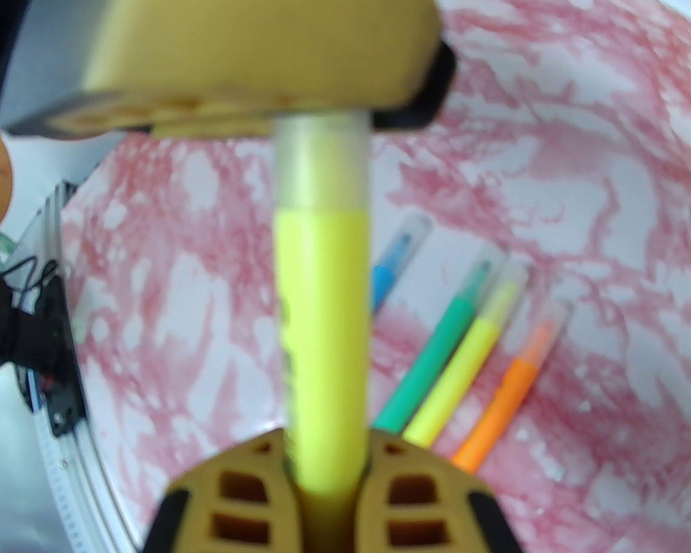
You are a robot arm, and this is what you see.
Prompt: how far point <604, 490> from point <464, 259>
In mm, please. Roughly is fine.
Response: 160 millimeters.

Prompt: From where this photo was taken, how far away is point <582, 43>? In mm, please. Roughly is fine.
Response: 248 millimeters.

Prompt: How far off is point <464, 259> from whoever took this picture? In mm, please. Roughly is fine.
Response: 230 millimeters.

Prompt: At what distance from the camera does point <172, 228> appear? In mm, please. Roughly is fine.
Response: 341 millimeters.

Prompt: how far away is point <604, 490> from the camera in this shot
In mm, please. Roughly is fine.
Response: 150 millimeters.

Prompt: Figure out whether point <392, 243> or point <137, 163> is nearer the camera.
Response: Point <392, 243>.

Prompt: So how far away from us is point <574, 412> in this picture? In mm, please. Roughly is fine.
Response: 174 millimeters.

